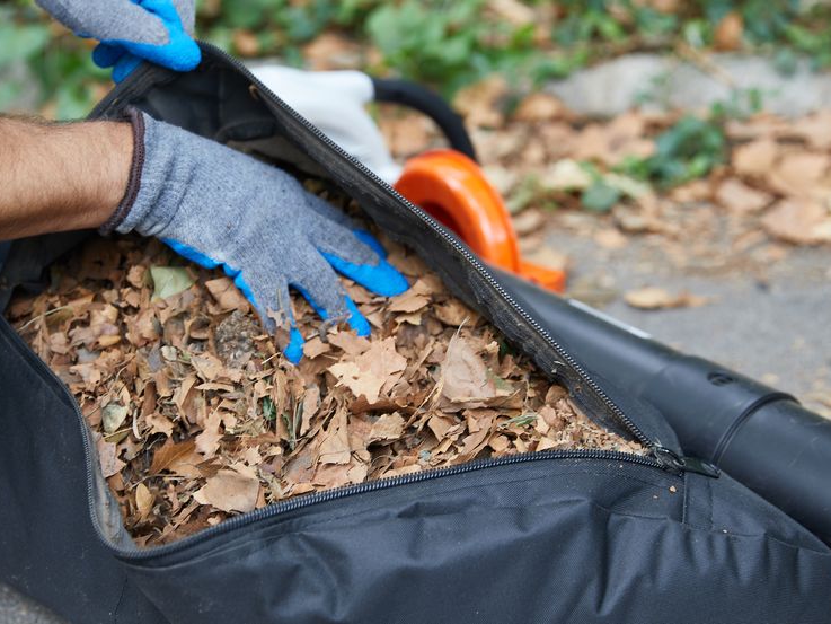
Relative to the camera, the gray glove at 248,227 sits at a depth of 100.2 cm.
The estimated distance from the surface at 294,230 to the glove cuff at 132,174 is 11.8 cm.
Going straight from the gray glove at 248,227 to the surface at 169,369 covers 10.8 cm.
The Euclidean distance from the surface at 87,20 to the surface at 484,500 measures 41.9 cm.
